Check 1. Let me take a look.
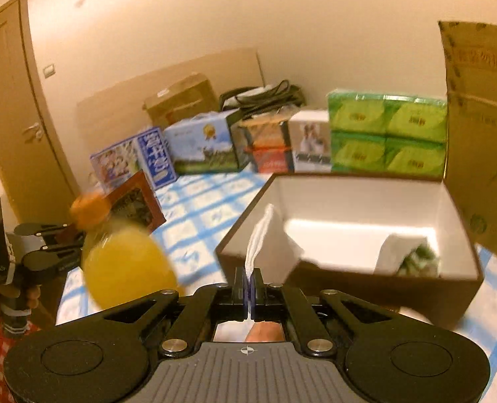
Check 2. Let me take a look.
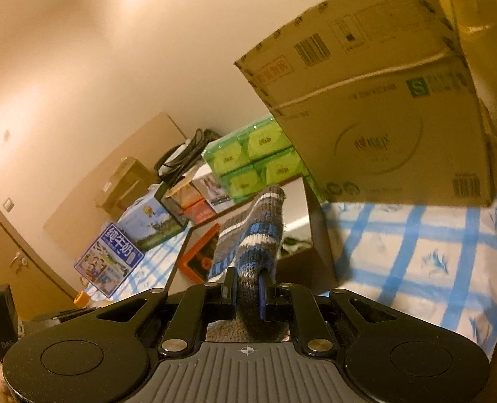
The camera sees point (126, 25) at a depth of 1330 millimeters.
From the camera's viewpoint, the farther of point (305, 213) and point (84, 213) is point (84, 213).
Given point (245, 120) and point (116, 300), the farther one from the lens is point (245, 120).
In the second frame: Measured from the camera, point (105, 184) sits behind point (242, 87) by 378 millimeters.
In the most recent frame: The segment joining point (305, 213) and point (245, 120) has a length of 975 millimeters.
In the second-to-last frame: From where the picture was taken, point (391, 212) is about 426 millimeters away.
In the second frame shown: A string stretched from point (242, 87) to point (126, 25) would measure 1120 millimeters.
